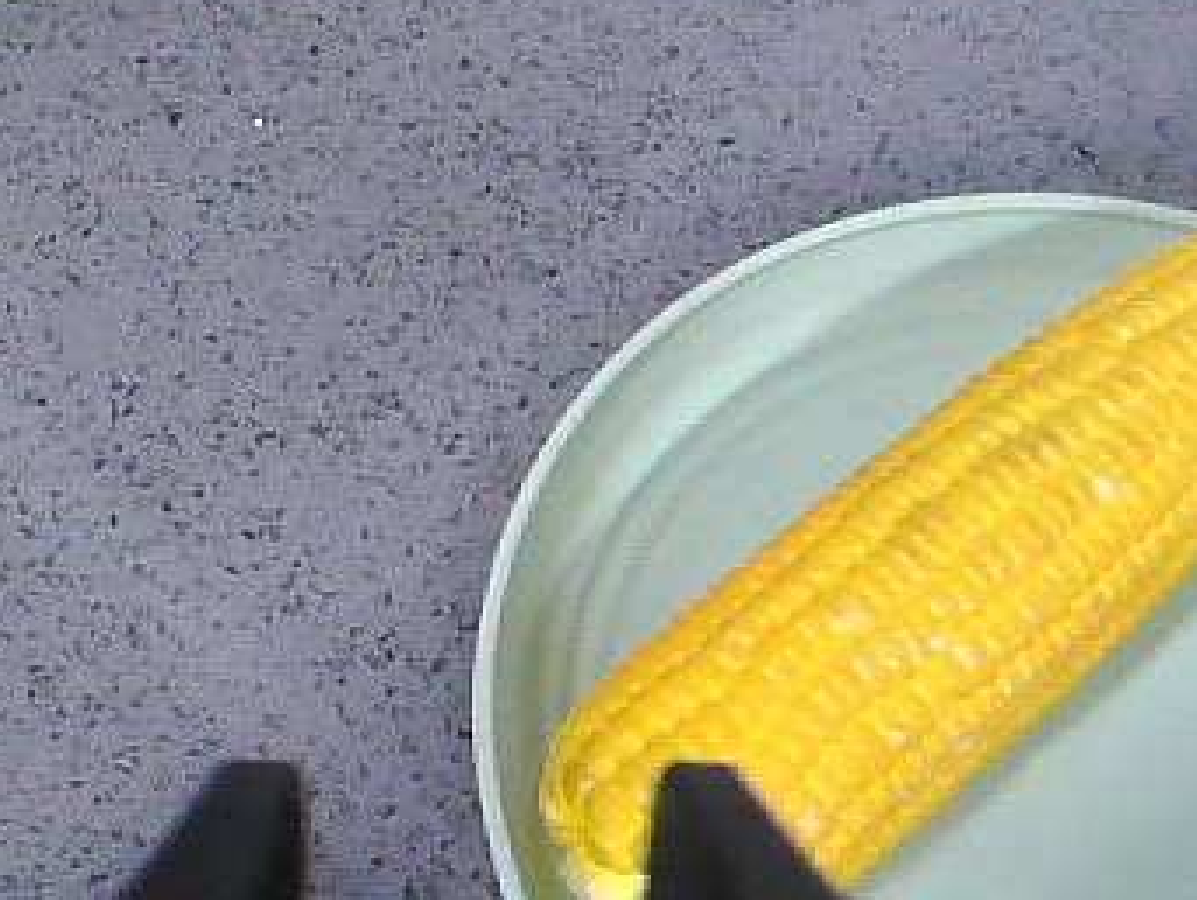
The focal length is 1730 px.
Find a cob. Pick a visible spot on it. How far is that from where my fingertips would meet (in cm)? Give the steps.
Where the fingertips would meet: pixel (483, 882), depth: about 12.0 cm
Cob: pixel (939, 600), depth: about 25.6 cm
Ahead = object depth - fingertip depth = 25.6 - 12.0 = 13.6 cm
Right of the fingertips: about 6.7 cm
Down from the fingertips: about -0.8 cm
Total distance = sqrt(ahead^2 + right^2 + down^2) = sqrt(13.6^2 + 6.7^2 + (-0.8)^2) = 15.2 cm
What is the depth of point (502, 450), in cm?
32.6
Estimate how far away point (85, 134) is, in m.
0.364
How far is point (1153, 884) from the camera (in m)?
0.281
